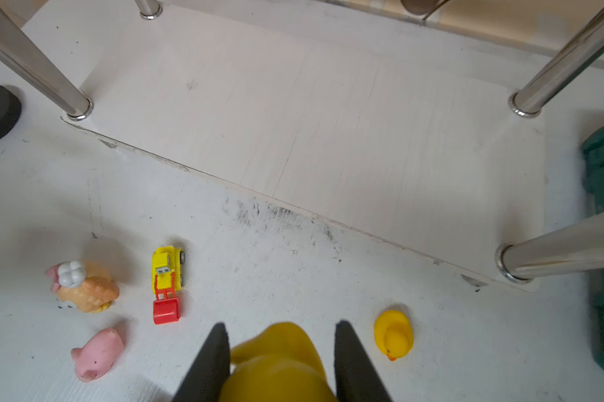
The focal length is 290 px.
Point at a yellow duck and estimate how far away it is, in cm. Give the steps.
Location: (393, 333)
Edges: (375, 342), (411, 326)
Apparent size = √((411 - 375)² + (342 - 326)²) = 39 px
Actual size ≈ 3.5 cm
Depth = focal length · actual size / apparent size = 290 · 3.5 / 39 = 26.0 cm
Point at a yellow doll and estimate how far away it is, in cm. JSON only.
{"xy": [276, 385], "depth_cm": 7.5}
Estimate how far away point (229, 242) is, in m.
0.332
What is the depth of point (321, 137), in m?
0.305
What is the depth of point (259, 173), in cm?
29.3
